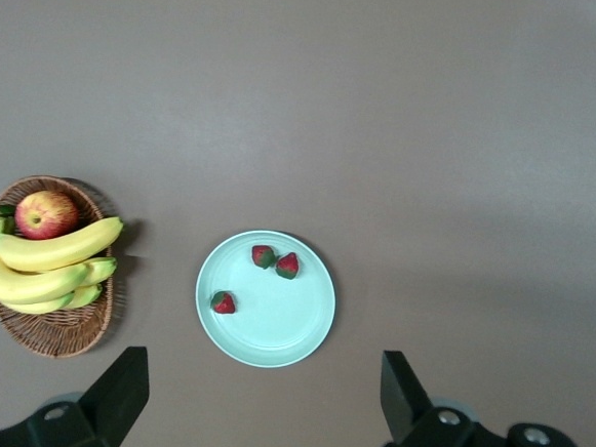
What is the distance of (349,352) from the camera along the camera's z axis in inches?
22.61

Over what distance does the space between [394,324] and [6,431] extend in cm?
51.0

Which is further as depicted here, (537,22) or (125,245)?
(125,245)

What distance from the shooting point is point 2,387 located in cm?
66.2

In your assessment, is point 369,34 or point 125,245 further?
point 125,245

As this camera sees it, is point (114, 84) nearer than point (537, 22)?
No

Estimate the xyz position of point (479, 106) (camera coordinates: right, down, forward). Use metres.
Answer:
(0.234, -0.151, 0.514)

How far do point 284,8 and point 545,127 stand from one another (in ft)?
1.222

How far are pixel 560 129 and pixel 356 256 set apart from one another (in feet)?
1.001

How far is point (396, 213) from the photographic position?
543 millimetres

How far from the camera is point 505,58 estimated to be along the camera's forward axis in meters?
0.504

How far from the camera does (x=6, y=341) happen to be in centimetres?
65.0

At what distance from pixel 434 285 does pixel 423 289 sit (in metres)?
0.016

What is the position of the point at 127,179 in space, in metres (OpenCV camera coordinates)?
(-0.254, -0.065, 0.587)

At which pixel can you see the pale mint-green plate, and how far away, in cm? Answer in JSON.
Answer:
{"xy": [266, 327], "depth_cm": 58.1}

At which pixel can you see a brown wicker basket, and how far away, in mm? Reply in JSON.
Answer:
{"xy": [57, 331], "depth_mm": 621}

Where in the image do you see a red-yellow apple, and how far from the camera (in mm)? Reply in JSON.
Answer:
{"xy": [46, 214], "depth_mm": 534}

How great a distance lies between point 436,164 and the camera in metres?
0.529

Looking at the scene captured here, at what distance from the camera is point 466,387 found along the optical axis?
1.828 feet

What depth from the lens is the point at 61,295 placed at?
1.731 ft
